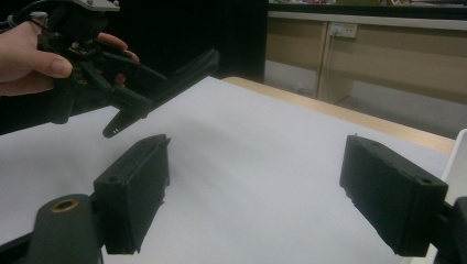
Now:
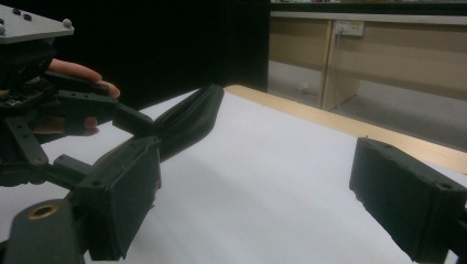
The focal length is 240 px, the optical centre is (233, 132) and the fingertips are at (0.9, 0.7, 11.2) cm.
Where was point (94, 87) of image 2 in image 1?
[122, 53]
